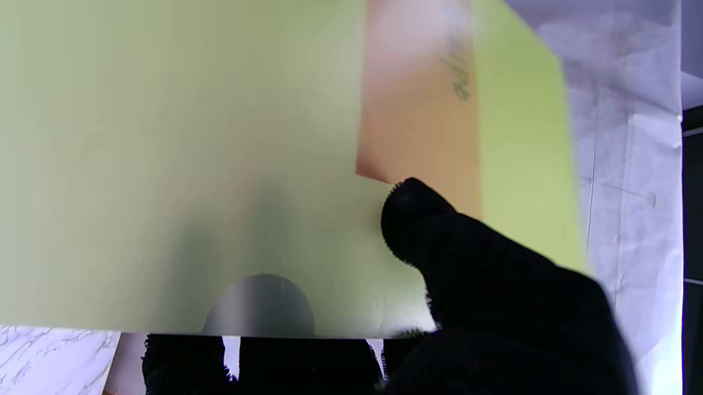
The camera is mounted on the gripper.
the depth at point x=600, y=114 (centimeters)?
Roughly 69.9cm.
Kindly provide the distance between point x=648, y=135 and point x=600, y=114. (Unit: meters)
Roughly 0.133m.
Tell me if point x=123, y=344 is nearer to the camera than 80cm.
Yep.
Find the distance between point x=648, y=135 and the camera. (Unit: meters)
Roughly 0.705m.
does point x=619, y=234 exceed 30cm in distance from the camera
Yep.
